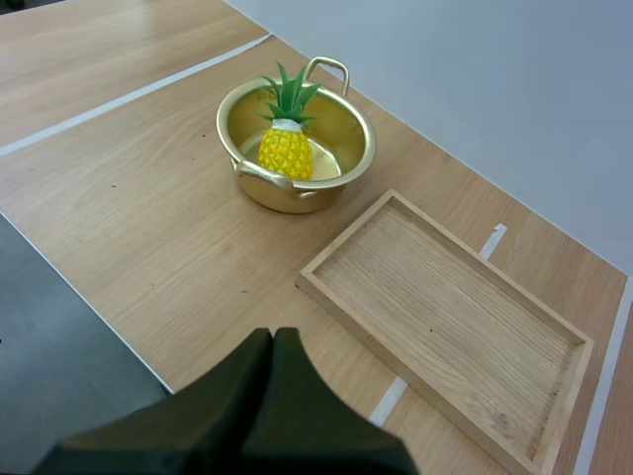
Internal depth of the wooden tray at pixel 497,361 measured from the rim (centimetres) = 1.6
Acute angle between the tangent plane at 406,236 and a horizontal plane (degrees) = 1
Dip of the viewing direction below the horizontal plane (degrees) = 54
